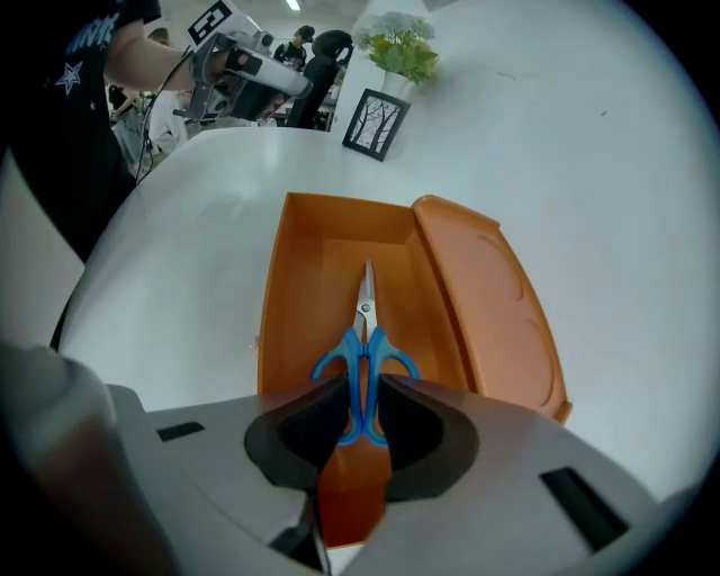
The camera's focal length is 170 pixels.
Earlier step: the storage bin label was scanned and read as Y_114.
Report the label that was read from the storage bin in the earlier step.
The storage bin label was read as Y_114.
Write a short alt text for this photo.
A gripper holds blue-handled scissors over an open orange box on a white table, with a plant and a framed picture behind.
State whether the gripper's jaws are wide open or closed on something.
Closed on something
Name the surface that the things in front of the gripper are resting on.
A white table
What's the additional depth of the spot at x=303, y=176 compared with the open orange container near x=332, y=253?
The spot at x=303, y=176 sits 9.8 cm further back.
